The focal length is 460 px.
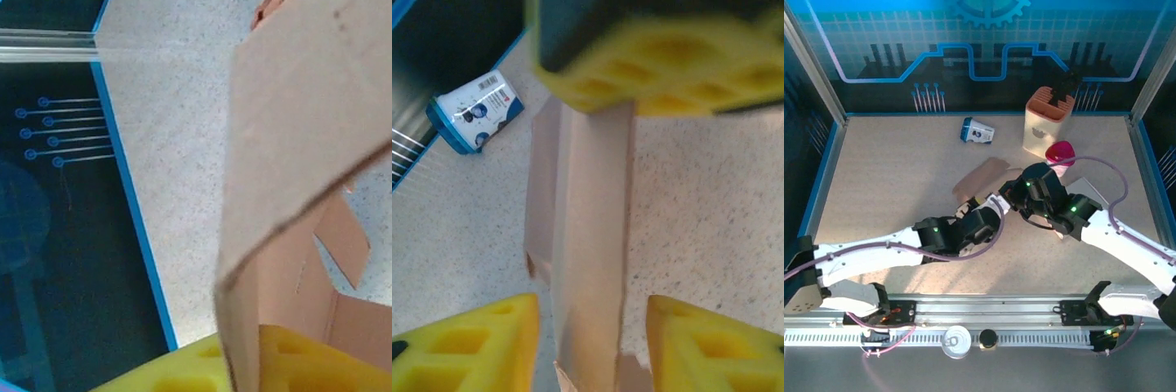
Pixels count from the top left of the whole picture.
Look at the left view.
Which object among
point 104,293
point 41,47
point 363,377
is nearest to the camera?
point 363,377

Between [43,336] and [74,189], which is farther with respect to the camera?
[74,189]

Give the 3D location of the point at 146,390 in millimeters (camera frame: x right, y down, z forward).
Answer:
(-7, 28, 69)

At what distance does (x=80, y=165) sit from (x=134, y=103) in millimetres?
171

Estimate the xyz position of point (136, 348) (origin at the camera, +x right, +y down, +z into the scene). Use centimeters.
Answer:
(-9.1, 23.9, 73.7)

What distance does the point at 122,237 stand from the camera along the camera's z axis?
2.574 ft

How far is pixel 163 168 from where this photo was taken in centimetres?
63.6

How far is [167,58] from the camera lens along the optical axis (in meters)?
0.57

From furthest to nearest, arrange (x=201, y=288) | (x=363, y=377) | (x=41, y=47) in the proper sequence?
1. (x=41, y=47)
2. (x=201, y=288)
3. (x=363, y=377)

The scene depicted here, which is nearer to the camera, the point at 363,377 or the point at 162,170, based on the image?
the point at 363,377

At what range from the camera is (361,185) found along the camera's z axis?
334 mm

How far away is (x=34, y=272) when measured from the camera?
2.330 ft

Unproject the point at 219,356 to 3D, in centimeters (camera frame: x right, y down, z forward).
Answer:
(0.4, 2.7, 7.8)

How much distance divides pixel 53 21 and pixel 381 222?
2.200 feet

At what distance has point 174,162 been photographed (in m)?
0.60

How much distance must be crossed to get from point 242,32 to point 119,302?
48.3 cm

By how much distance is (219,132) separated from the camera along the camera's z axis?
0.49 m

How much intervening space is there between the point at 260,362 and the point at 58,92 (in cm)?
81.0

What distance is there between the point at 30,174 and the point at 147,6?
328 millimetres

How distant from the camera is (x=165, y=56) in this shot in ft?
1.90

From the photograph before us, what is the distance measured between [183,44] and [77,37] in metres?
0.36

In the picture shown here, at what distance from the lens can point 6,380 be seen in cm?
65.2

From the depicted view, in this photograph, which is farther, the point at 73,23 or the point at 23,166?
the point at 73,23
